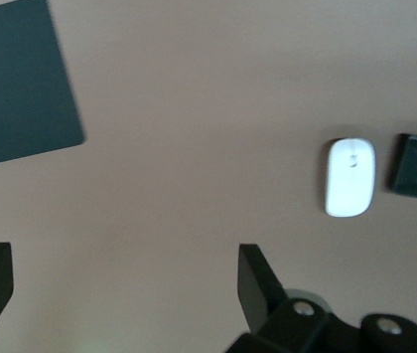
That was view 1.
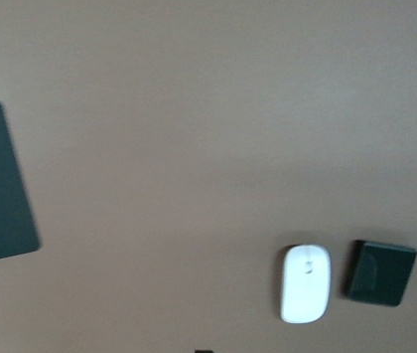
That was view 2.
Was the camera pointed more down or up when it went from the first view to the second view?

up

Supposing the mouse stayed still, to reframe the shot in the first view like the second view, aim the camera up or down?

up

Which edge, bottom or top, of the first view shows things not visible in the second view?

bottom

